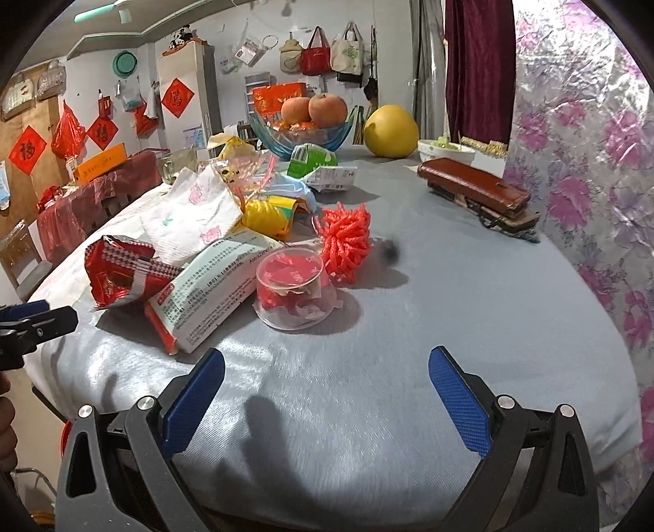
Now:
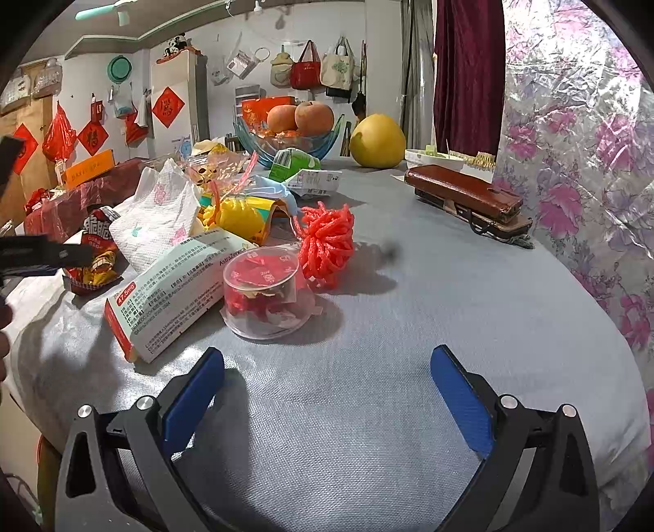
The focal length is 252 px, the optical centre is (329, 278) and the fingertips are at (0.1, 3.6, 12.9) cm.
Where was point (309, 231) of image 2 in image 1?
[330, 232]
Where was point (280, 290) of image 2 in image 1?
[307, 288]
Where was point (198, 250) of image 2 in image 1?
[229, 251]
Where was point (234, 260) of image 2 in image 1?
[264, 260]
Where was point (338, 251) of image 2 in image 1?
[356, 251]
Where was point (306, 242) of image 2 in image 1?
[328, 242]
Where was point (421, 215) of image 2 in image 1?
[433, 209]
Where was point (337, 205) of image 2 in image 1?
[353, 199]
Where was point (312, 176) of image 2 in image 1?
[329, 173]
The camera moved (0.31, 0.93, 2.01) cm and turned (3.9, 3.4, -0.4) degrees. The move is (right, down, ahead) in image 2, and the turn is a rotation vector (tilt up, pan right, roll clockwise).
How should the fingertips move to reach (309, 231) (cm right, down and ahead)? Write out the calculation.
Match in image 1: (330, 232)
Lens distortion: small
With the camera's turn undone = (330, 232) rotated by (-3.9, -3.4, 0.4) degrees = (315, 249)
Shift in y = 249 − 231 = 18 px
Pixels from centre = 249 − 278 = -29 px
Depth = (focal length × move down − pixels from centre × move ahead) ÷ shift = (252 × 0.93 − (-29) × 2.01) ÷ 18 = (234.36 − (-58.29)) ÷ 18 = 292.65 ÷ 18 = 16.3 cm
Right of the camera = (x − centre x) × depth ÷ focal length = (309 − 329) × 16.3 ÷ 252 = -1.3 cm
Down from the camera = (y − centre y) × depth ÷ focal length = (231 − 278) × 16.3 ÷ 252 = -3.0 cm
From the fingertips = (right, down, depth) − fingertips = (-1.3, -3.0, 16.3) − (0.1, 3.6, 12.9) = (-1.4, -6.6, 3.4) cm
Between the fingers? no
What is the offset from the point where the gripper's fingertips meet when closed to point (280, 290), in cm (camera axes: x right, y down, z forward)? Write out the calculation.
Match in image 1: (307, 288)
Lens distortion: small
With the camera's turn undone = (307, 288) rotated by (-3.9, -3.4, 0.4) degrees = (292, 305)
Shift in y = 305 − 290 = 15 px
Pixels from centre = 305 − 278 = 27 px
Depth = (focal length × move down − pixels from centre × move ahead) ÷ shift = (252 × 0.93 − 27 × 2.01) ÷ 15 = (234.36 − 54.27) ÷ 15 = 180.09 ÷ 15 = 12.0 cm
Right of the camera = (x − centre x) × depth ÷ focal length = (280 − 329) × 12.0 ÷ 252 = -2.3 cm
Down from the camera = (y − centre y) × depth ÷ focal length = (290 − 278) × 12.0 ÷ 252 = 0.6 cm
From the fingertips = (right, down, depth) − fingertips = (-2.3, 0.6, 12.0) − (0.1, 3.6, 12.9) = (-2.4, -3.0, -0.9) cm
Between the fingers? no
